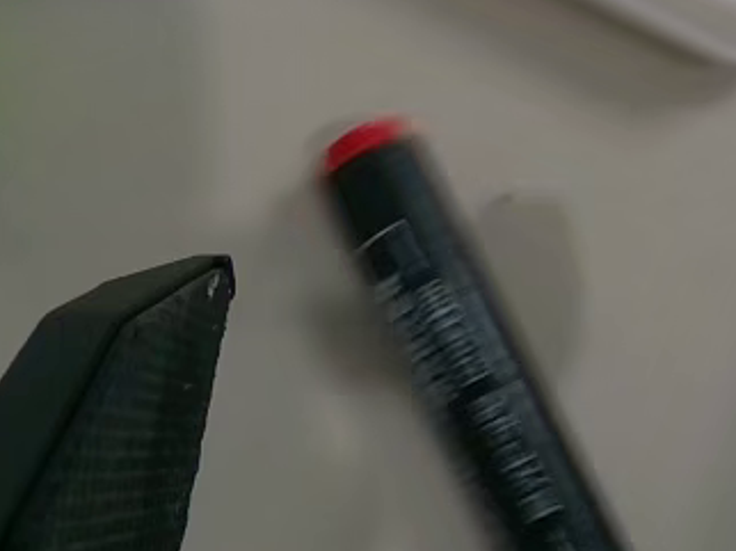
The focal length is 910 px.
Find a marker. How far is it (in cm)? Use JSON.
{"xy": [485, 442], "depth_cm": 13.4}
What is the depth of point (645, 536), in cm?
13.5
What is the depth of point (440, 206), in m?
0.15
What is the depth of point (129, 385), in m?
0.07
